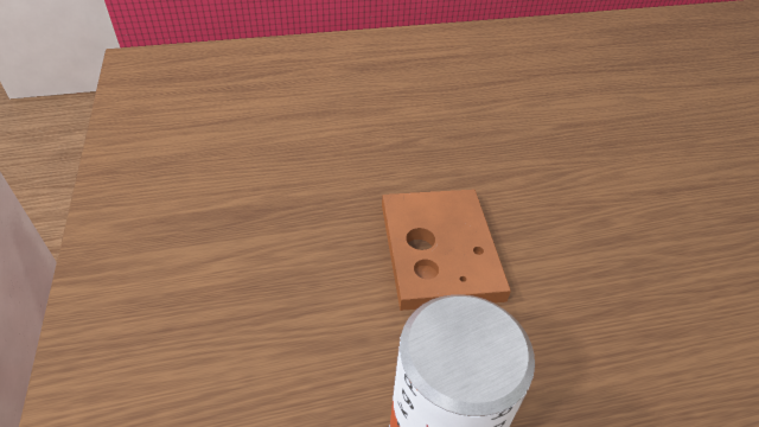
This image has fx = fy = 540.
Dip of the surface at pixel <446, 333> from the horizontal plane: 0 deg
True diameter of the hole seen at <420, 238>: 0.025 metres
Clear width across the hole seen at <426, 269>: 0.020 metres
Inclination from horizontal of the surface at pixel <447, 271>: 0 deg
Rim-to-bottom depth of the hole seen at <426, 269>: 0.008 metres
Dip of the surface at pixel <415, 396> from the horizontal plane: 89 deg
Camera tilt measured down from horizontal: 46 deg
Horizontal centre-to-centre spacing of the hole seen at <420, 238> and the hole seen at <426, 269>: 0.032 metres
